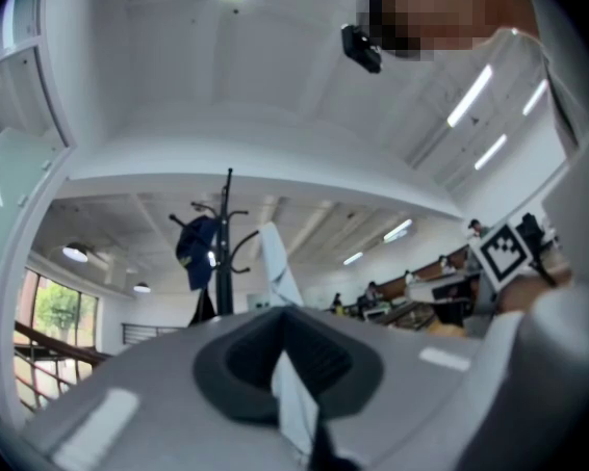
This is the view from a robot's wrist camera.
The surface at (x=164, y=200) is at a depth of 8.4 ft.
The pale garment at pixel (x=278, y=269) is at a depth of 1.6 ft.
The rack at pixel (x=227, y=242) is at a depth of 1.8 ft.
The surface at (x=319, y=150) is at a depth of 6.0 ft.
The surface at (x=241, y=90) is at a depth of 5.2 ft.
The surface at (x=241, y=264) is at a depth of 19.6 ft.
